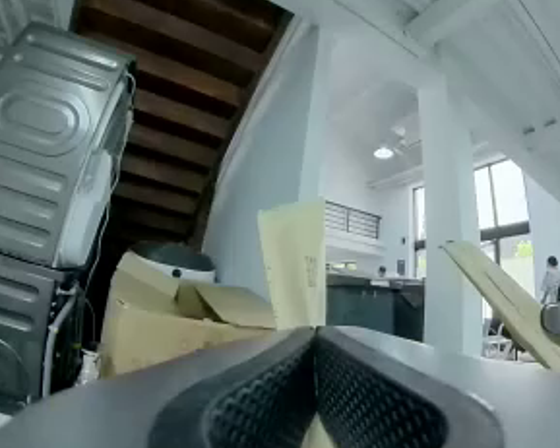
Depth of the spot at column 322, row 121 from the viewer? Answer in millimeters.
I'd say 1326 millimeters.
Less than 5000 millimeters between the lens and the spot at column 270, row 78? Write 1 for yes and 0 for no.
1
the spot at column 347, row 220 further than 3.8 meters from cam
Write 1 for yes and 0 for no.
1
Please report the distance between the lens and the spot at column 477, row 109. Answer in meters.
Somewhere near 1.781 meters.
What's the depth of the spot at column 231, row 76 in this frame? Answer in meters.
1.785 meters.
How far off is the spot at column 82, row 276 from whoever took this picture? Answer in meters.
Close to 1.135 meters.
